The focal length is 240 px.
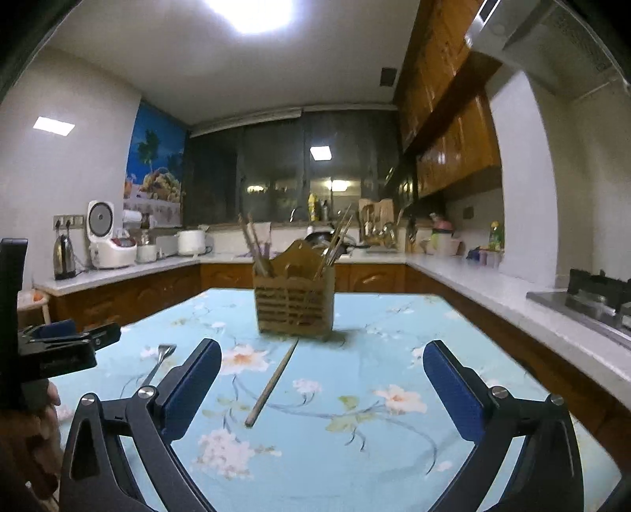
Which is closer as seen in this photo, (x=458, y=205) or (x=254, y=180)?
(x=458, y=205)

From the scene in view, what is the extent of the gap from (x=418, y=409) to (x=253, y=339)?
318mm

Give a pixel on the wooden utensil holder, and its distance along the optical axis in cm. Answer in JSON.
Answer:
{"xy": [294, 305], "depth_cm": 44.0}

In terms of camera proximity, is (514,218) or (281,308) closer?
(281,308)

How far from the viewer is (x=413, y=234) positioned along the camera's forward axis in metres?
1.74

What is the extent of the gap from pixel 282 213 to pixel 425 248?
1.31 m

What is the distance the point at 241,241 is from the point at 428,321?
1.94m

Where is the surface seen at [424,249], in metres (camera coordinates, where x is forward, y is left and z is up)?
(1.824, -0.837, 0.169)

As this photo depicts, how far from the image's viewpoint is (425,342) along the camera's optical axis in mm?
396

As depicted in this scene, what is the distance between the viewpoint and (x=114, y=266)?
102.7 cm

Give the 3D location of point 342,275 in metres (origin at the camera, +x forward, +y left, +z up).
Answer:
(1.498, -0.142, -0.034)

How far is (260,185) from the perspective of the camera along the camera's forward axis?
2.22 meters

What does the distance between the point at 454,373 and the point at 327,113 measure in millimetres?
2550

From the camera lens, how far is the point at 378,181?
6.812ft

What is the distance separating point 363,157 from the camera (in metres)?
2.08

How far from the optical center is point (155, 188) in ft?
5.98

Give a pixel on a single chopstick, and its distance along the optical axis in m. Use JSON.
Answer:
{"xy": [272, 384], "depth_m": 0.289}

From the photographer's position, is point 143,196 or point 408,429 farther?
point 143,196

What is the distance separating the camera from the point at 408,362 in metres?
0.33

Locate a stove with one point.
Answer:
(596,299)
